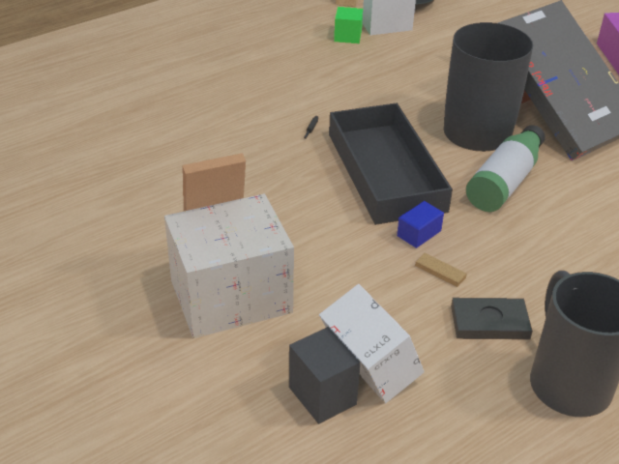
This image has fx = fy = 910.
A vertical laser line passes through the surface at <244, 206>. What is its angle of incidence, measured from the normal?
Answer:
0°
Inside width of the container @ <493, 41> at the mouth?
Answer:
4 inches
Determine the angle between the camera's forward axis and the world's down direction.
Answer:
49°
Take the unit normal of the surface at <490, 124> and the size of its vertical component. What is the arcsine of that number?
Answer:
2°
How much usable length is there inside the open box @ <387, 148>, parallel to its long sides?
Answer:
7 inches
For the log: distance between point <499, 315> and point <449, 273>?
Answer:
3 inches
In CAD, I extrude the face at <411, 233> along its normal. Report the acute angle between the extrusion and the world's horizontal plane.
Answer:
0°
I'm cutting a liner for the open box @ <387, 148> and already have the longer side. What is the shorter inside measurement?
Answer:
3 inches
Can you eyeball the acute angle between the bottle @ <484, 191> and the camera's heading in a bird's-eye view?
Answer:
32°
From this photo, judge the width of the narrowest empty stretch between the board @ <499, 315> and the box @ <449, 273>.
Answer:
1 inch
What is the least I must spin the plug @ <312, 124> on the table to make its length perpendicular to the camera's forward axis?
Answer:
72°
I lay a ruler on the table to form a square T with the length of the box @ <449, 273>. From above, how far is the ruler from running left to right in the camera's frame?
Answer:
54°
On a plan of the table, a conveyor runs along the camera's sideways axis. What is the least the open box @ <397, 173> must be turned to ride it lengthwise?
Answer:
74°
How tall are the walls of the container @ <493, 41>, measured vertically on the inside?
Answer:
5 inches
